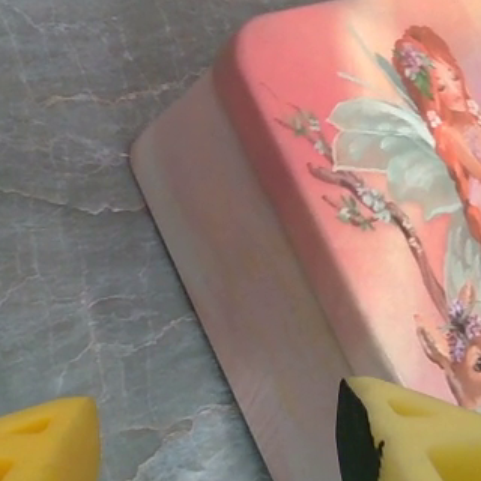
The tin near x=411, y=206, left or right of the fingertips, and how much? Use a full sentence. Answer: The sideways correction needed to align the end effector with the tin near x=411, y=206 is 55 mm right.
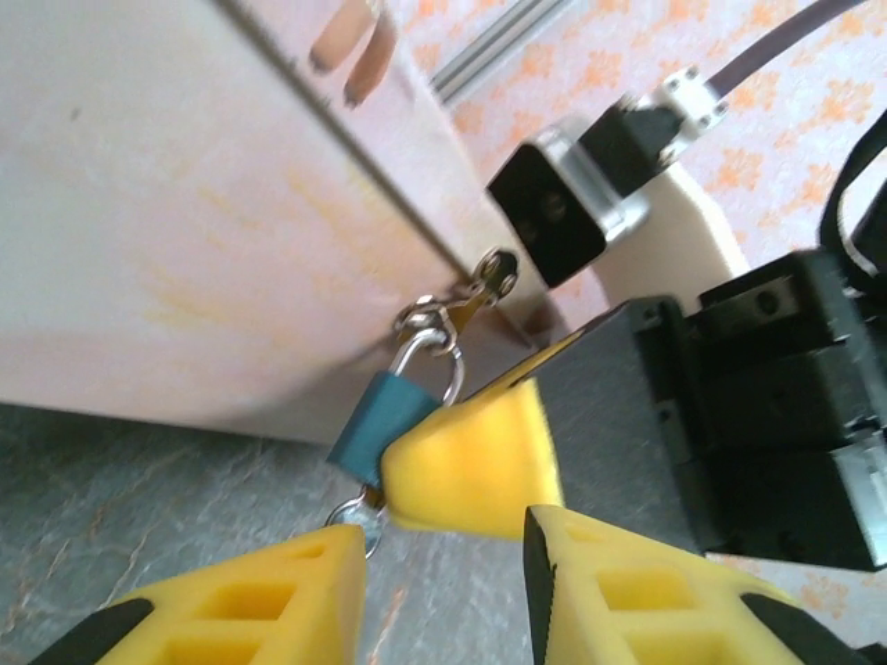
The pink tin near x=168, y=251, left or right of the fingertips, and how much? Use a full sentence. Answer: The sideways correction needed to align the end effector with the pink tin near x=168, y=251 is 44 mm left.
